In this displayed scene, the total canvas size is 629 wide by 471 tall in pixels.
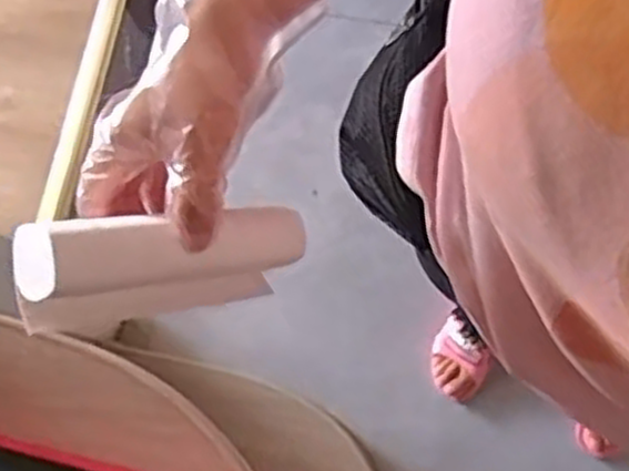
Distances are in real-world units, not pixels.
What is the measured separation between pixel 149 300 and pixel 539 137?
26.6 cm

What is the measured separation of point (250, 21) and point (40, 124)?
4.034 feet

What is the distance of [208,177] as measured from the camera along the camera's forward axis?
41.8 cm

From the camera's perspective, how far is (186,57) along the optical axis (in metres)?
0.409

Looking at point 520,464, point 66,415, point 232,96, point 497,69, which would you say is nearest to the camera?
point 497,69

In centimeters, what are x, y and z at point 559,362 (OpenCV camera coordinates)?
(11.3, 5.9, 40.1)

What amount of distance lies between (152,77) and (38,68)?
1240 mm

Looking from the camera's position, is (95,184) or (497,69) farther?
(95,184)

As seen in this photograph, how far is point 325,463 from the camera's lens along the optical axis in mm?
1277

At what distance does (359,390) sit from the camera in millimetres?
1334

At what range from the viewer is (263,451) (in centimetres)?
126.1

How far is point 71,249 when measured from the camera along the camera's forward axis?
1.356 feet

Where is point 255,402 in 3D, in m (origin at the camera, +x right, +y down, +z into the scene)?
(-0.080, 0.236, 1.282)

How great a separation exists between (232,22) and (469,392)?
3.318ft

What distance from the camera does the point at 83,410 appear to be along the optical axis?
58.1 cm

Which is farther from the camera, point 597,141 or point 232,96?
point 232,96

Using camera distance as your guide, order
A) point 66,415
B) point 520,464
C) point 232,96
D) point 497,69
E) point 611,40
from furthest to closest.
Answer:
point 520,464
point 66,415
point 232,96
point 497,69
point 611,40

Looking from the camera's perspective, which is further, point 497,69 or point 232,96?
point 232,96

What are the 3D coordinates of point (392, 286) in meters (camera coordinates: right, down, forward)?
(0.125, 0.081, 1.398)

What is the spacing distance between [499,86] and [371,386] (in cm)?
111.8

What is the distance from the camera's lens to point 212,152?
1.374ft

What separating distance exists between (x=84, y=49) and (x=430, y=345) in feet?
2.569

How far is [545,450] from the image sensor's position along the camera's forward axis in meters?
1.330
